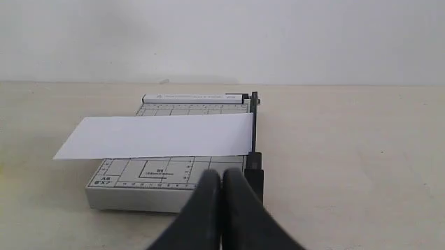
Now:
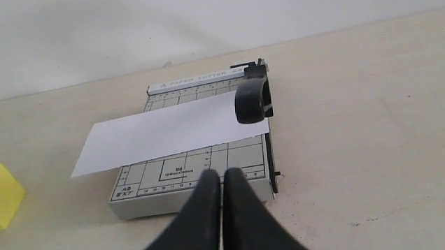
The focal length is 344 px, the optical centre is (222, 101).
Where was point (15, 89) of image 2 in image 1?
[12, 73]
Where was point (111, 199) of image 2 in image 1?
[89, 185]
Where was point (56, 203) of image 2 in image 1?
[29, 183]
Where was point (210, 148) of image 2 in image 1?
[194, 158]
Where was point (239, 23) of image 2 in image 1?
[241, 57]
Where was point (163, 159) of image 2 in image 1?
[146, 159]
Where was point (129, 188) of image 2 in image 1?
[108, 179]
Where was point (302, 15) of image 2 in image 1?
[299, 63]
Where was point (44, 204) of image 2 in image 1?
[17, 182]
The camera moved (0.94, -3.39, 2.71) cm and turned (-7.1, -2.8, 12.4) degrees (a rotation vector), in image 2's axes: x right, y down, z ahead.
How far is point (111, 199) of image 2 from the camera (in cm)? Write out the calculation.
Match in image 1: (89, 185)
Lens distortion: small
Corrected for the turn = (89, 185) rotated by (7.1, 2.8, -12.4) degrees = (127, 164)
Parallax in y = 164 − 199 = -35 px
Pixels from centre = 164 − 101 = 63 px
Depth = (focal length × move down − pixels from centre × move ahead) / parallax = (344 × (-3.39) − 63 × 2.71) / (-35) = (-1166.16 − 170.73) / (-35) = -1336.89 / (-35) = 38.2 cm
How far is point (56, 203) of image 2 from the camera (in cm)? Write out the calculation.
Match in image 1: (29, 183)
Lens distortion: small
Corrected for the turn = (29, 183) rotated by (7.1, 2.8, -12.4) degrees = (72, 173)
Parallax in y = 173 − 203 = -30 px
Pixels from centre = 173 − 101 = 72 px
Depth = (focal length × move down − pixels from centre × move ahead) / parallax = (344 × (-3.39) − 72 × 2.71) / (-30) = (-1166.16 − 195.12) / (-30) = -1361.28 / (-30) = 45.4 cm
